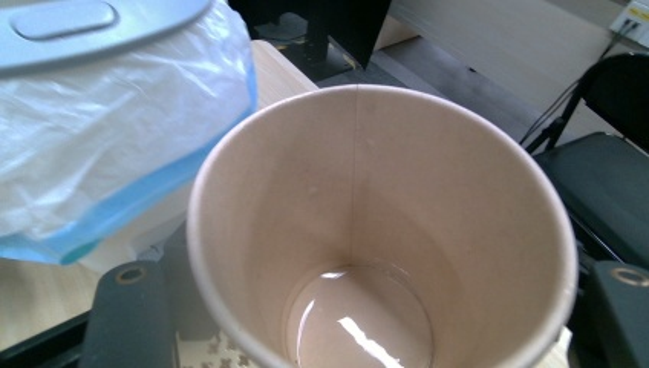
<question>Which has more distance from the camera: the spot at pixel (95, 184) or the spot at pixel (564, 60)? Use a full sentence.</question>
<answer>For the spot at pixel (564, 60) versus the spot at pixel (95, 184), the deeper object is the spot at pixel (564, 60).</answer>
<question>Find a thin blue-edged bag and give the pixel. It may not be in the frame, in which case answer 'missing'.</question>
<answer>(115, 146)</answer>
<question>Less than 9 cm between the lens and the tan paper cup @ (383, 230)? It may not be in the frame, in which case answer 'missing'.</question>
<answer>No</answer>
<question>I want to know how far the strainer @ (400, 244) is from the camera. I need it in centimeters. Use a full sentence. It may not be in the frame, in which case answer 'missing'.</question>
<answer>missing</answer>
